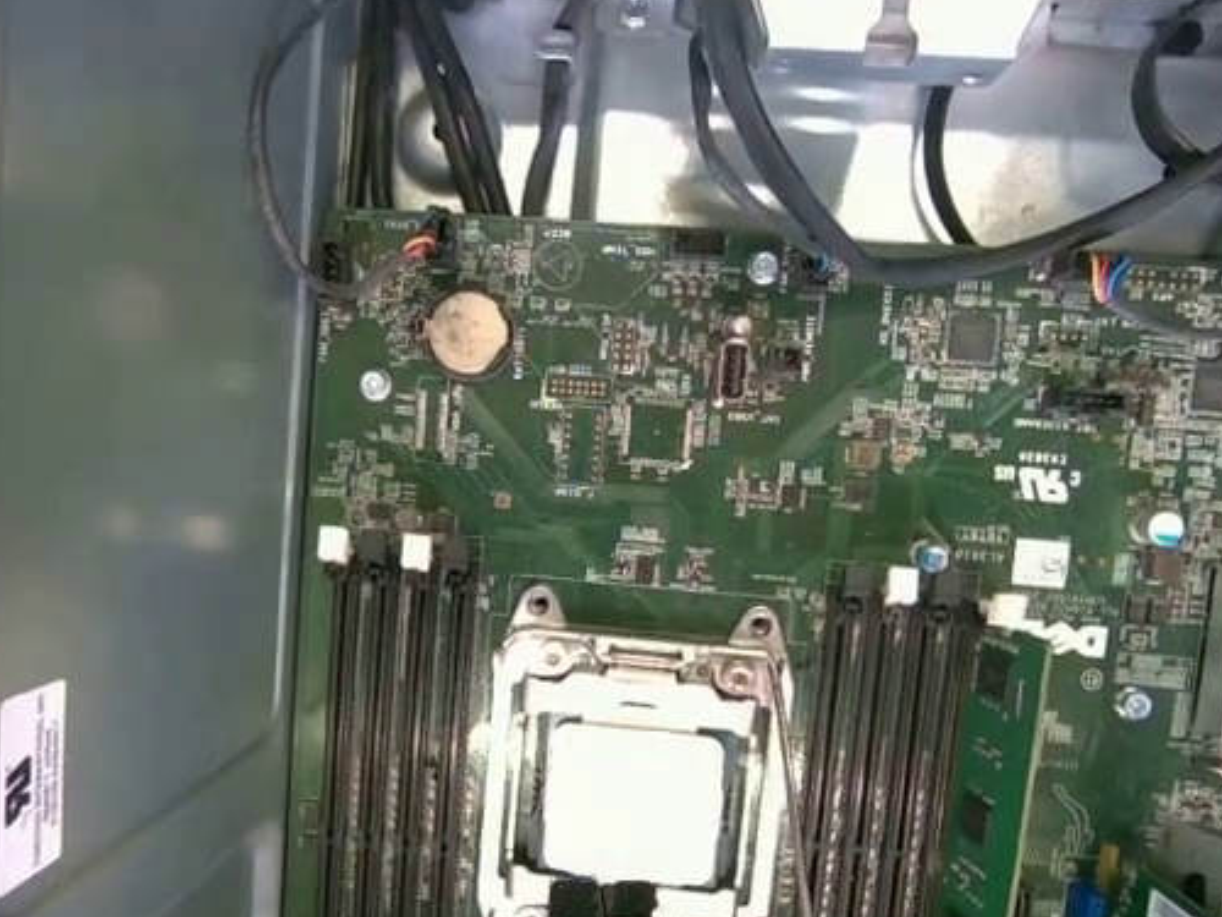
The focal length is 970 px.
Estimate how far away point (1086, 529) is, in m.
0.235
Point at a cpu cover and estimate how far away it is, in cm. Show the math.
Pixel: (639, 671)
Endpoints: (485, 774), (792, 800)
Apparent size = √((792 - 485)² + (800 - 774)²) = 308 px
True size ≈ 7.8 cm
Distance from the camera = focal length × true size / apparent size = 970 × 7.8 / 308 = 24.6 cm
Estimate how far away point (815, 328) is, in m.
0.237
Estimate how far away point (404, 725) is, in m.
0.251
